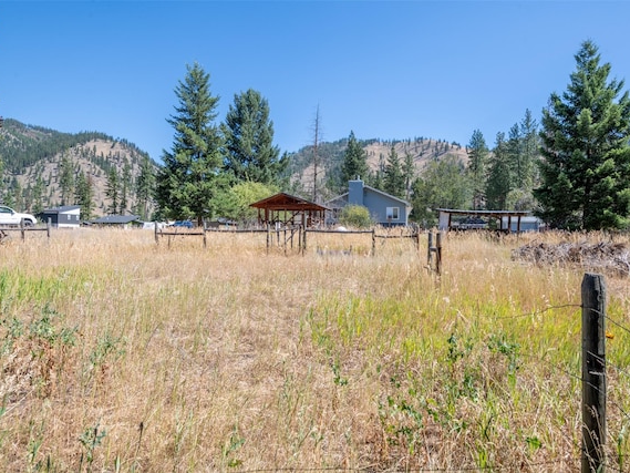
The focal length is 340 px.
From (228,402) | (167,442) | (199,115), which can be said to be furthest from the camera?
(199,115)

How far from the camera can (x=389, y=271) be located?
22.6 feet

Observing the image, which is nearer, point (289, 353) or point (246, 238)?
point (289, 353)

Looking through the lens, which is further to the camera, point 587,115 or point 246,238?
point 587,115

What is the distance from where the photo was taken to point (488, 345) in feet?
9.27

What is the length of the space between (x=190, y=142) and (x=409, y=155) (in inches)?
1629

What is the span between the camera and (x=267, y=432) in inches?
90.8

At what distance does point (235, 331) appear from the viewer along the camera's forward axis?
165 inches

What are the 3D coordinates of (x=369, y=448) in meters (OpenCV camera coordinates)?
(0.36, 1.39, 2.22)

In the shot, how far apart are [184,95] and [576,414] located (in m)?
35.4

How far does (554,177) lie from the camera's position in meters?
19.8

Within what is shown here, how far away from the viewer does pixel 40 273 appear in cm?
621

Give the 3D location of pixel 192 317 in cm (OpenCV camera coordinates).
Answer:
(-164, 108, 459)

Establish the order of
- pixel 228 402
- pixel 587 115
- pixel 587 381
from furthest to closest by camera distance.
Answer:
1. pixel 587 115
2. pixel 228 402
3. pixel 587 381

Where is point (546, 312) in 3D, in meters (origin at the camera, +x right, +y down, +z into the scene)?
(2.91, 0.96, 4.18)

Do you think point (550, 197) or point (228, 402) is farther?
point (550, 197)

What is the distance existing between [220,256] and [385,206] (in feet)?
99.9

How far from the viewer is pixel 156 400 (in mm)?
2608

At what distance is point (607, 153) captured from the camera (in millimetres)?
18128

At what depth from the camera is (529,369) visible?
285 cm

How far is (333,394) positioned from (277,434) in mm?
597

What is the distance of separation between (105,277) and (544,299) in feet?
23.3

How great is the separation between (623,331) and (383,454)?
324 cm
